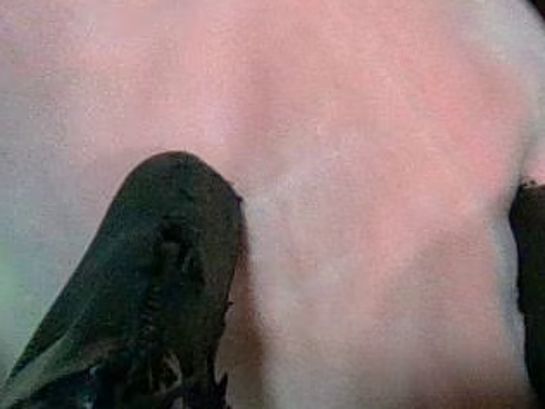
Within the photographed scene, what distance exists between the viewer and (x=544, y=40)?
0.362 ft

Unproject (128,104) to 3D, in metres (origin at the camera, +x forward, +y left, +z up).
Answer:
(0.115, 0.023, 0.016)

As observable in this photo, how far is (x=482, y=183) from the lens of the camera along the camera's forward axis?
0.088 meters

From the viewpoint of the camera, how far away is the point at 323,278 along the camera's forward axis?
9.5 centimetres

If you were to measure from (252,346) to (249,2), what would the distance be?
0.052 metres

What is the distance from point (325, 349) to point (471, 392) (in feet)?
0.067

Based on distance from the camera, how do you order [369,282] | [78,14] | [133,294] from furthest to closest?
1. [78,14]
2. [369,282]
3. [133,294]

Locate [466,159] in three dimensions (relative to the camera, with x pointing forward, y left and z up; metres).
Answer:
(0.089, -0.025, 0.006)

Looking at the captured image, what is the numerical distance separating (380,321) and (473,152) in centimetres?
2.5

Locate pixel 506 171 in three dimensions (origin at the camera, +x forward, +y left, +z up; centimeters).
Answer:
(8.9, -3.1, 0.4)

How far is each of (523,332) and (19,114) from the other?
10.1 centimetres

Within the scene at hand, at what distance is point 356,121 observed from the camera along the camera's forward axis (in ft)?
0.314

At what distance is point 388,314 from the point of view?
0.293ft

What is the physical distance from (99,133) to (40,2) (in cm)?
3.2

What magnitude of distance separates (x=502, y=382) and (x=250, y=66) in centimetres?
5.6

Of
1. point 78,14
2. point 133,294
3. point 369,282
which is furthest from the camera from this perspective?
point 78,14

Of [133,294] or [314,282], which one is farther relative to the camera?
[314,282]

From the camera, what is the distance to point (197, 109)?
0.352 ft

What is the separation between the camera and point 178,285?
7.4 centimetres

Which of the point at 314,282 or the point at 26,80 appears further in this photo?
the point at 26,80

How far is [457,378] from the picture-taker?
8.4 centimetres

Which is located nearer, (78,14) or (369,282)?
(369,282)

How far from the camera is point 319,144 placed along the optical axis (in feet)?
0.320
